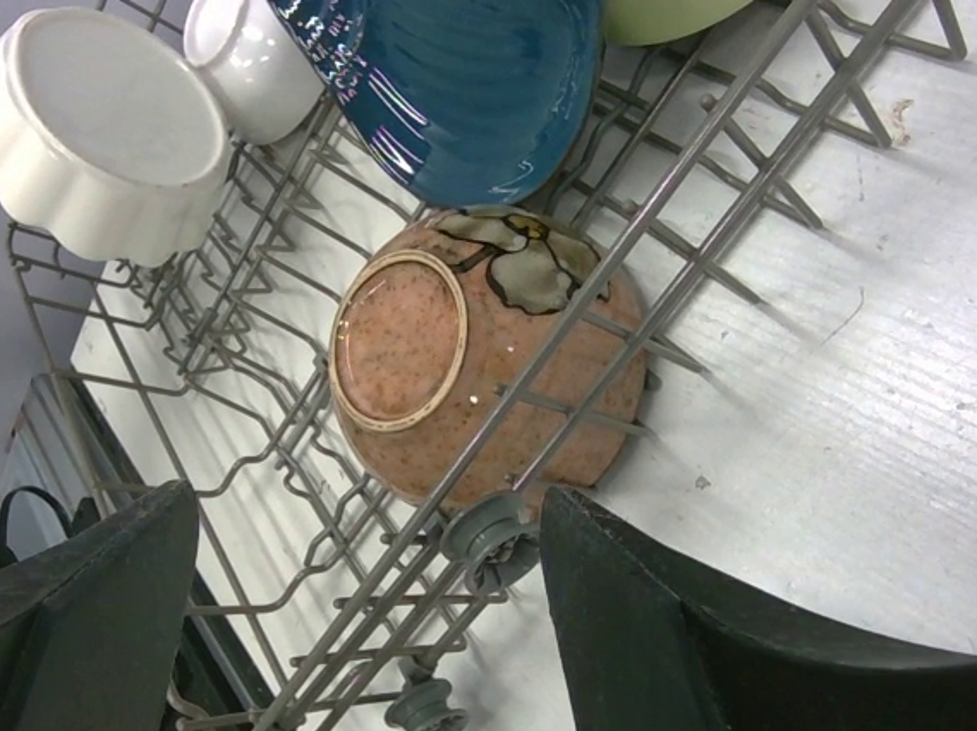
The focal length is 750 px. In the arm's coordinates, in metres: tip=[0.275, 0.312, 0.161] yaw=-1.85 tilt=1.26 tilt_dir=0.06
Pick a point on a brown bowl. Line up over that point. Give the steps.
Brown bowl: pixel (455, 299)
Where the gripper would land: (691, 540)
Error right in the image ≈ -0.040 m
Error up in the image ≈ 0.077 m
Image right, in the arm's axes = (cos(yaw), sin(yaw)) = (cos(-1.85), sin(-1.85)) = (-0.276, -0.961)
Image up, in the arm's axes = (-sin(yaw), cos(yaw)) = (0.961, -0.276)
Move = error right × image right + error up × image up = -0.040 × (-0.276, -0.961) + 0.077 × (0.961, -0.276) = (0.085, 0.017) m
New position = tip + move = (0.275, 0.312) + (0.085, 0.017) = (0.360, 0.329) m
Distance to move = √(0.085² + 0.017²) = 0.087 m
Already lined up (within 0.02 m)? 0.087 ≥ 0.02, so no
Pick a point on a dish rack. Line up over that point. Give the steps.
Dish rack: pixel (704, 127)
Where the gripper would land: (691, 540)
Error right in the image ≈ 0.052 m
Error up in the image ≈ 0.092 m
Image right, in the arm's axes = (cos(yaw), sin(yaw)) = (cos(-1.85), sin(-1.85)) = (-0.276, -0.961)
Image up, in the arm's axes = (-sin(yaw), cos(yaw)) = (0.961, -0.276)
Move = error right × image right + error up × image up = 0.052 × (-0.276, -0.961) + 0.092 × (0.961, -0.276) = (0.074, -0.075) m
New position = tip + move = (0.275, 0.312) + (0.074, -0.075) = (0.349, 0.237) m
Distance to move = √(0.074² + (-0.075)²) = 0.105 m
Already lined up (within 0.02 m)? 0.105 ≥ 0.02, so no
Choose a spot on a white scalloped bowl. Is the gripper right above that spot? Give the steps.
White scalloped bowl: pixel (102, 146)
Where the gripper would land: (691, 540)
Error right in the image ≈ -0.205 m
Error up in the image ≈ 0.186 m
Image right, in the arm's axes = (cos(yaw), sin(yaw)) = (cos(-1.85), sin(-1.85)) = (-0.276, -0.961)
Image up, in the arm's axes = (-sin(yaw), cos(yaw)) = (0.961, -0.276)
Move = error right × image right + error up × image up = -0.205 × (-0.276, -0.961) + 0.186 × (0.961, -0.276) = (0.235, 0.146) m
New position = tip + move = (0.275, 0.312) + (0.235, 0.146) = (0.510, 0.458) m
Distance to move = √(0.235² + 0.146²) = 0.277 m
Lined up (within 0.02 m)? 0.277 ≥ 0.02, so no
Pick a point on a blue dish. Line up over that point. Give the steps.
Blue dish: pixel (455, 76)
Where the gripper would land: (691, 540)
Error right in the image ≈ -0.050 m
Error up in the image ≈ 0.179 m
Image right, in the arm's axes = (cos(yaw), sin(yaw)) = (cos(-1.85), sin(-1.85)) = (-0.276, -0.961)
Image up, in the arm's axes = (-sin(yaw), cos(yaw)) = (0.961, -0.276)
Move = error right × image right + error up × image up = -0.050 × (-0.276, -0.961) + 0.179 × (0.961, -0.276) = (0.186, -0.001) m
New position = tip + move = (0.275, 0.312) + (0.186, -0.001) = (0.461, 0.311) m
Distance to move = √(0.186² + (-0.001)²) = 0.186 m
Already lined up (within 0.02 m)? 0.186 ≥ 0.02, so no
